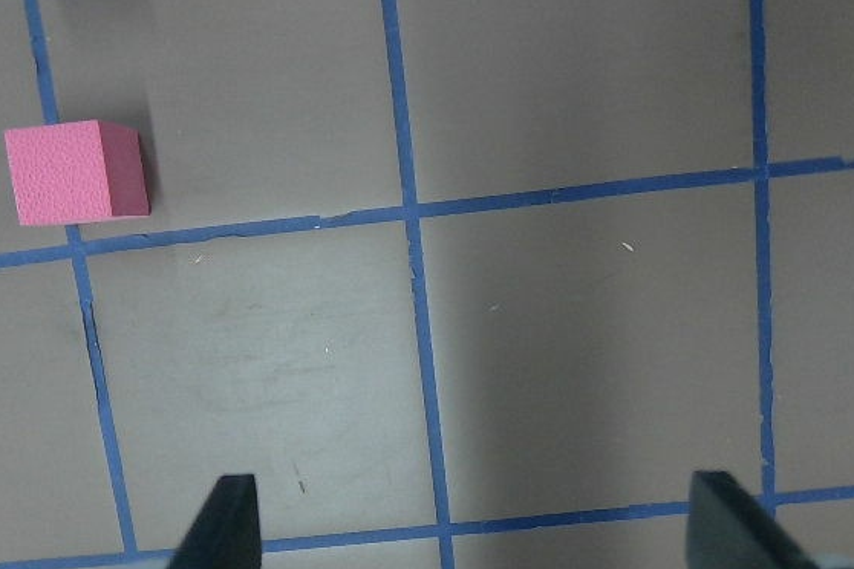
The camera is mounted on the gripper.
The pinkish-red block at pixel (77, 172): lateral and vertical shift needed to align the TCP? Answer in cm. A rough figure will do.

23 left and 6 up

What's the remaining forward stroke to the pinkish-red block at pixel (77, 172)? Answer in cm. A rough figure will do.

30

